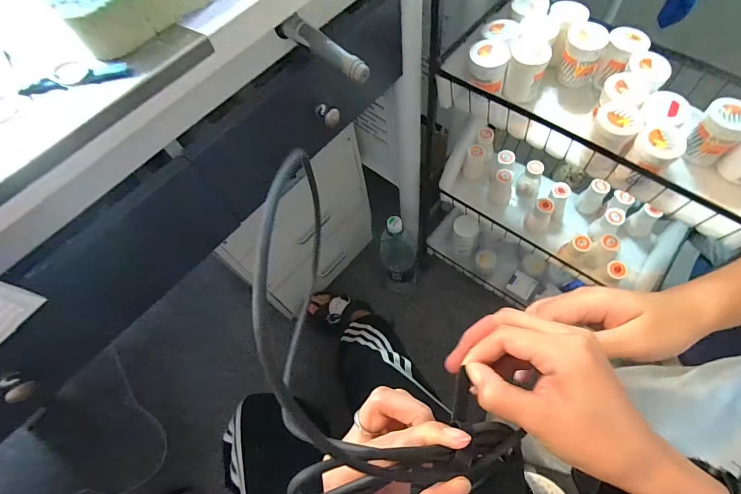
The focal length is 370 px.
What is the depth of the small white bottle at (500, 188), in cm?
77.7
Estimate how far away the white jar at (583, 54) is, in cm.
55.6
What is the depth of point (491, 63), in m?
0.52
